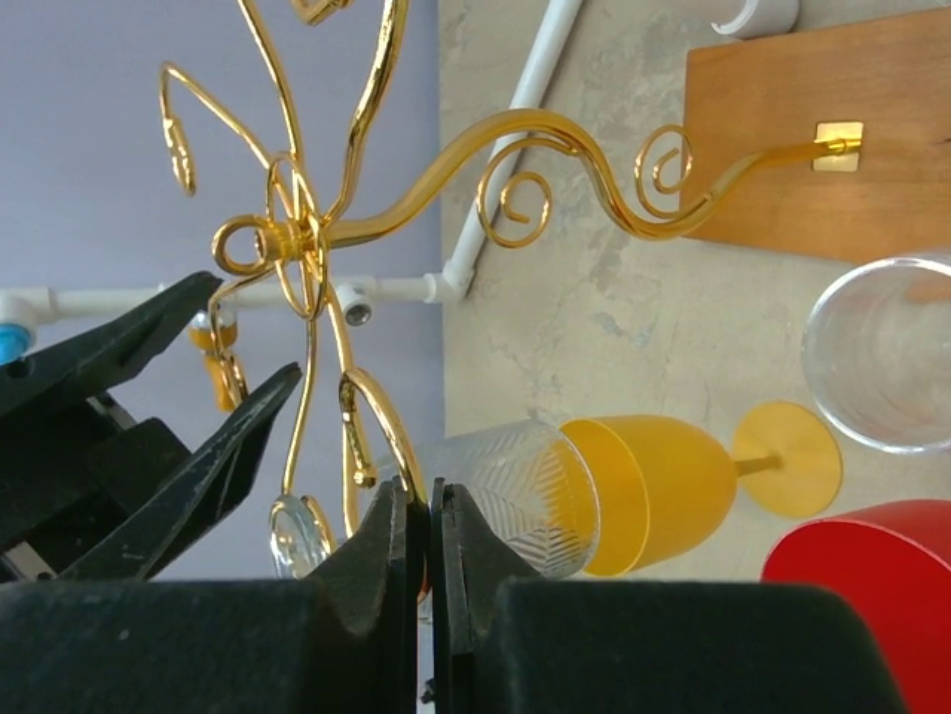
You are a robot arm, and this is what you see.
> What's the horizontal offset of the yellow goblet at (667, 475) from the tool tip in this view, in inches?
Right 4.5 in.
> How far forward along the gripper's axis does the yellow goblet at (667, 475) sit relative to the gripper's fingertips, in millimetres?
91 mm.
